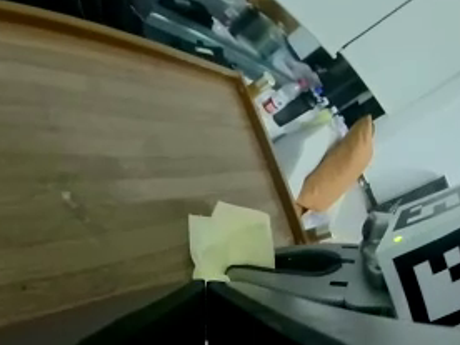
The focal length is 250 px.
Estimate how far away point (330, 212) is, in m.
1.295
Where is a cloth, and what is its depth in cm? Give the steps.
Pixel: (234, 240)
Endpoints: (188, 244), (271, 239)
Size in the image = √((271 - 188)² + (244 - 239)²) = 83 px
Real size ≈ 7.3 cm
Distance = focal length · real size / size in the image = 250 · 7.3 / 83 = 22.0 cm
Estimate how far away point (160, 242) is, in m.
0.195
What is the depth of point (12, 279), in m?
0.120
